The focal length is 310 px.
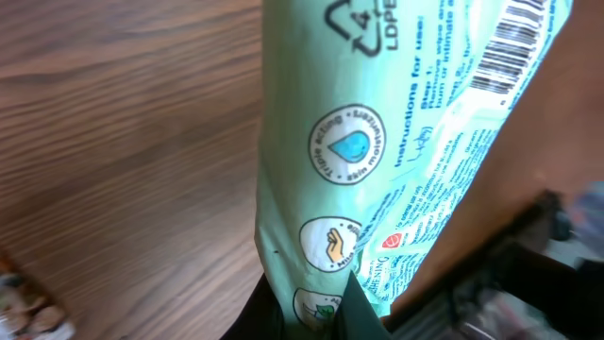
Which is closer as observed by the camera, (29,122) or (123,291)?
(29,122)

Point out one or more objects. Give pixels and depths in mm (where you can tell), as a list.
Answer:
- green wipes pack [377,170]: 56 mm
- barcode [514,47]

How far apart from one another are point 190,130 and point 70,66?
79 millimetres

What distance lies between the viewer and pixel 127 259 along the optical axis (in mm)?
223

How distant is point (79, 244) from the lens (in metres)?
0.208

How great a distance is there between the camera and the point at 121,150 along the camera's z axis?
20.7 centimetres

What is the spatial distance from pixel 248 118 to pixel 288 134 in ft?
0.641

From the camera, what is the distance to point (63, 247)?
0.204m

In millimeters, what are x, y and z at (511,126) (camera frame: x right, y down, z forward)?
(270, -58, 393)

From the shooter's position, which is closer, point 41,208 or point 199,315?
point 41,208

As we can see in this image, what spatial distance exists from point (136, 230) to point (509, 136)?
0.436m

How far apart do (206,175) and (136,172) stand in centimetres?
4.8

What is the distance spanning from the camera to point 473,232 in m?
0.403

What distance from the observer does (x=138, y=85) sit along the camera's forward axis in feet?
0.667

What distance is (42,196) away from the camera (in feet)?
0.633

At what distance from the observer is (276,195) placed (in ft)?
0.200

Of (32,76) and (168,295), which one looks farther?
(168,295)

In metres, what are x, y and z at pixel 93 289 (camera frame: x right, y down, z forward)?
(-0.150, 0.085, 0.218)
